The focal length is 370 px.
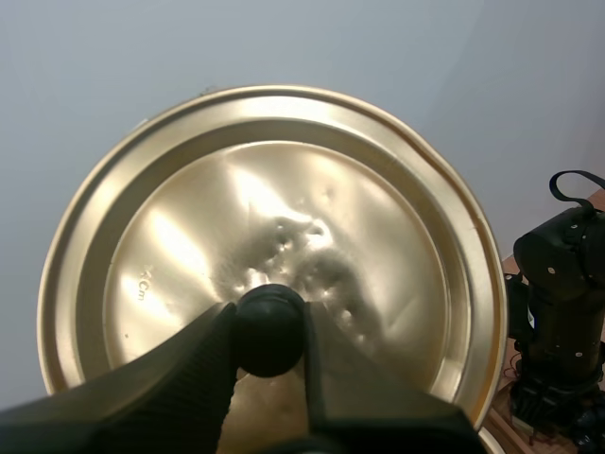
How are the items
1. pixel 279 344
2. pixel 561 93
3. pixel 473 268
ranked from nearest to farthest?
pixel 279 344 < pixel 473 268 < pixel 561 93

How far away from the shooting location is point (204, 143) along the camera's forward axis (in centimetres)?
14.5

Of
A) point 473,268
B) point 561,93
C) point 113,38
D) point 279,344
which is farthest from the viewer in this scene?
point 561,93

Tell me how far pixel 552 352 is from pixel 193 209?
363 millimetres

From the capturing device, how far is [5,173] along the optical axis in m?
0.28

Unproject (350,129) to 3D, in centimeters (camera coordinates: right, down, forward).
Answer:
(1.6, -3.8, 14.2)

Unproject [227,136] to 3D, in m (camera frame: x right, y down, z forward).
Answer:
(-0.032, -0.036, 0.146)

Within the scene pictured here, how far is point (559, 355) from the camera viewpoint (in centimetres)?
34.2

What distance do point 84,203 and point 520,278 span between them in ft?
1.43

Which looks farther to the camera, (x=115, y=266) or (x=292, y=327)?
(x=115, y=266)

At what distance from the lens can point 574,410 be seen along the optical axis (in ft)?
1.20

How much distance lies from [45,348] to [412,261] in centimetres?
14.4

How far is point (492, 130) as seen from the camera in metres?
0.47

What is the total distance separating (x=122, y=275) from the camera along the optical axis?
5.75 inches

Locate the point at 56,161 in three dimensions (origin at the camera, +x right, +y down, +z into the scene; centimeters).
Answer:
(-20.4, -5.2, 29.4)

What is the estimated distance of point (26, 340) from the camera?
0.34 meters

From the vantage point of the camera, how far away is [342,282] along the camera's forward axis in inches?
5.61

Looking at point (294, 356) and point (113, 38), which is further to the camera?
point (113, 38)

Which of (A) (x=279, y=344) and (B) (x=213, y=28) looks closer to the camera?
(A) (x=279, y=344)

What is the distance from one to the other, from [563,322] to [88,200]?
0.37 metres

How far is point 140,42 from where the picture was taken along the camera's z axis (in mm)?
284

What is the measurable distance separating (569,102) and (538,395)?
39.6cm

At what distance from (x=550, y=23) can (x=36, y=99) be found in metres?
0.54
